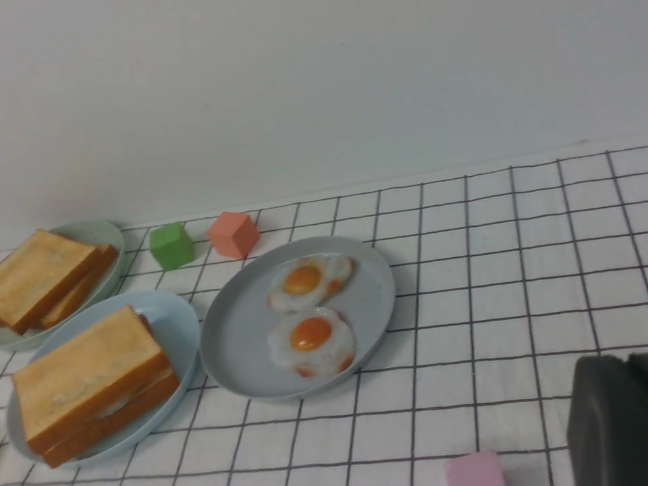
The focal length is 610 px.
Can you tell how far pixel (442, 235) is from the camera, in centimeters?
approx. 59.7 centimeters
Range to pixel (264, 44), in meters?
approx. 0.594 meters
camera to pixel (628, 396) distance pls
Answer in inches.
approx. 3.6 inches
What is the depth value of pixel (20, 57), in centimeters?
approx. 64.4 centimeters
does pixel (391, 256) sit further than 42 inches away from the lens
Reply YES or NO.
NO
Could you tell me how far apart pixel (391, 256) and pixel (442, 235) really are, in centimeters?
approx. 5.5 centimeters
